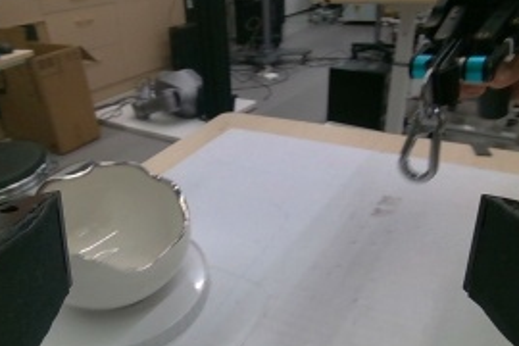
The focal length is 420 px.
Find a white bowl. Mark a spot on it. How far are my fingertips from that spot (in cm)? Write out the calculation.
Where the fingertips would meet: at (260, 214), depth: about 11.4 cm
White bowl: at (125, 235), depth: about 39.3 cm
Forward = object depth - fingertip depth = 39.3 - 11.4 = 27.9 cm
Right of the fingertips: about -10.3 cm
Down from the fingertips: about 3.8 cm
Distance = sqrt(forward^2 + right^2 + down^2) = sqrt(27.9^2 + (-10.3)^2 + 3.8^2) = 30.0 cm
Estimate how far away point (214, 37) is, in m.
1.409
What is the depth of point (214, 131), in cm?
76.0
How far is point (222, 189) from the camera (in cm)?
53.9
